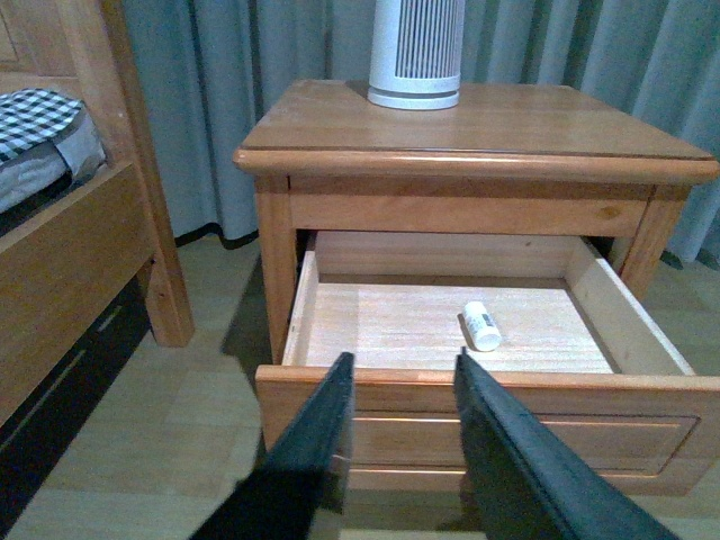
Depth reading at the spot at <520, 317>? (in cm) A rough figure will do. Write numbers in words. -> fifty-four centimetres
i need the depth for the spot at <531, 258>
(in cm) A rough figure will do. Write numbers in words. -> fifty-nine centimetres
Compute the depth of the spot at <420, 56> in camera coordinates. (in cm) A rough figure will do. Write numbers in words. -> fifty-seven centimetres
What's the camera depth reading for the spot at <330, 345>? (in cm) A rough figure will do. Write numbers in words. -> fifty centimetres
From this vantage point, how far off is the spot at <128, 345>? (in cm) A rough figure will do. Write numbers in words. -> eighty-three centimetres
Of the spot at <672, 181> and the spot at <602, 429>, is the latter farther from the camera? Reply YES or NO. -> NO
